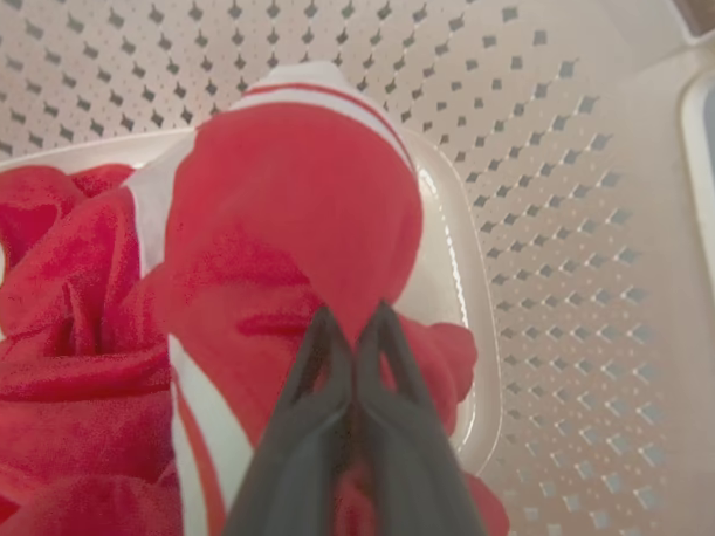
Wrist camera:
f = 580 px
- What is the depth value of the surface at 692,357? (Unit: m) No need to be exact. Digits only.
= 0.17
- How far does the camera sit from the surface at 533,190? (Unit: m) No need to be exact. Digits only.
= 0.24
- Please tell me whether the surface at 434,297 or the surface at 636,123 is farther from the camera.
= surface at 434,297
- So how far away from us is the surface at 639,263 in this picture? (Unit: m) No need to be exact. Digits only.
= 0.19
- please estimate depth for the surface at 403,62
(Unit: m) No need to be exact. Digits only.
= 0.23
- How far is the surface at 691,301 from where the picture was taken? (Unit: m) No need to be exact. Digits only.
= 0.17
